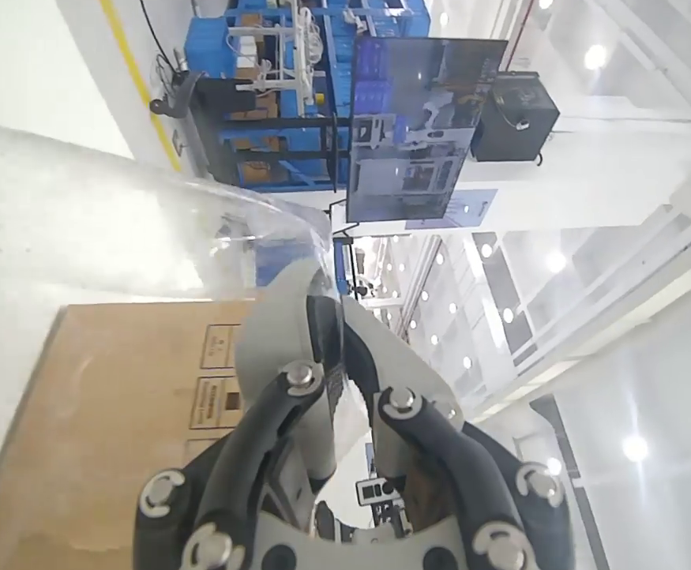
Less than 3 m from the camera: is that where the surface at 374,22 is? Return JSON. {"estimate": false}
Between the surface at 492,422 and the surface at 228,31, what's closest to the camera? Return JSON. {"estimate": "surface at 228,31"}
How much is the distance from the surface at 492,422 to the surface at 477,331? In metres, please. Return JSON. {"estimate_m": 1.65}
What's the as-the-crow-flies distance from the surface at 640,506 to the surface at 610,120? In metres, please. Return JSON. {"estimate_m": 4.42}
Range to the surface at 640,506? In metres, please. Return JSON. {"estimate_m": 4.03}
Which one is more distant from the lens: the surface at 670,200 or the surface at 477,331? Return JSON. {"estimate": "surface at 477,331"}
